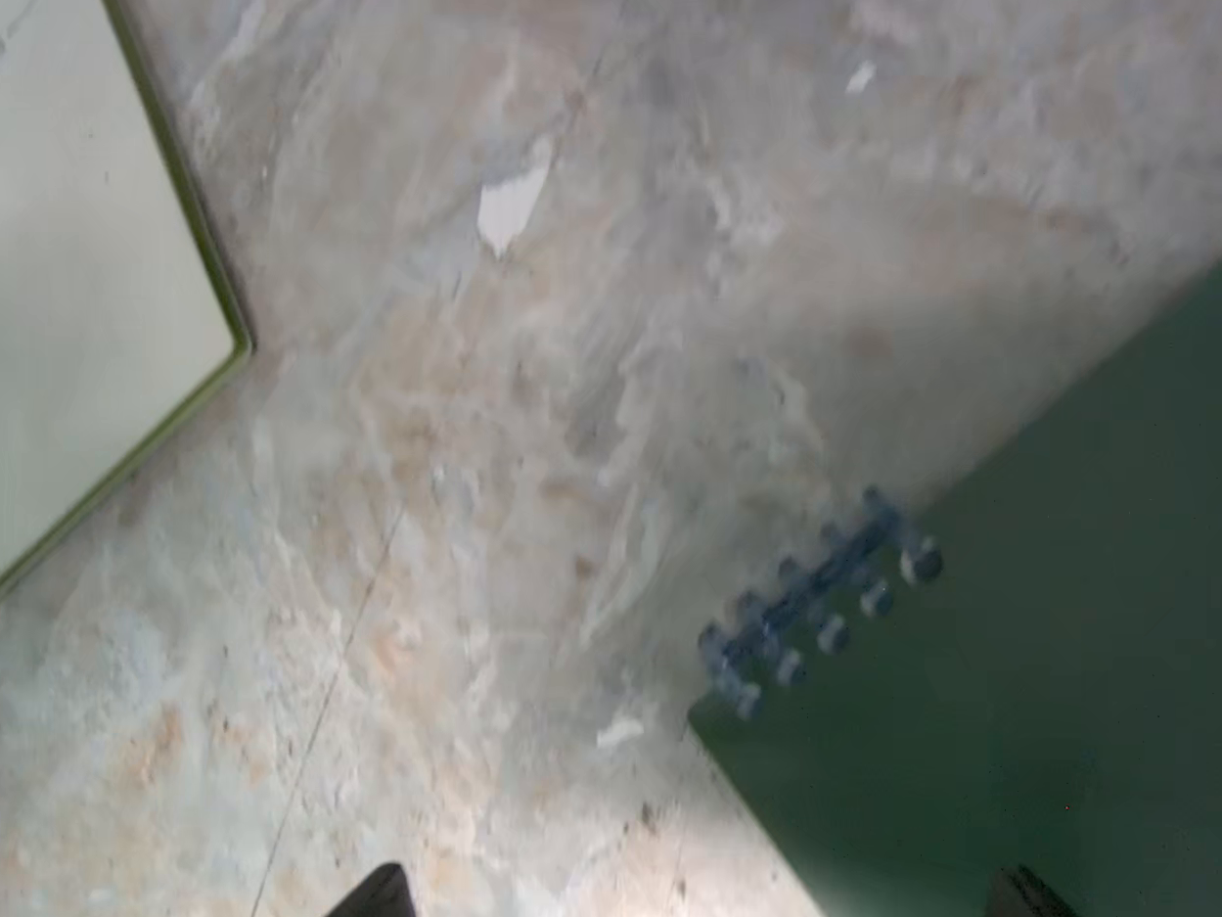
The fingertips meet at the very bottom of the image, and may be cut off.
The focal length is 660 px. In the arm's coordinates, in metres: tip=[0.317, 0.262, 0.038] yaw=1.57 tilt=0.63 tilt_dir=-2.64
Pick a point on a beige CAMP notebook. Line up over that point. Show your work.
Beige CAMP notebook: at (5, 282)
Spot straight below the gripper: (753, 822)
Error right in the image ≈ -0.247 m
Error up in the image ≈ 0.133 m
Image right, in the arm's axes = (cos(yaw), sin(yaw)) = (cos(1.57), sin(1.57)) = (0.001, 1.000)
Image up, in the arm's axes = (-sin(yaw), cos(yaw)) = (-1.000, 0.001)
Move = error right * image right + error up * image up = -0.247 * (0.001, 1.000) + 0.133 * (-1.000, 0.001) = (-0.133, -0.247) m
New position = tip + move = (0.317, 0.262) + (-0.133, -0.247) = (0.184, 0.015) m
Length of the move = sqrt((-0.133)^2 + (-0.247)^2) = 0.281 m
Lined up already (within 0.02 m)? 0.281 >= 0.02, so no
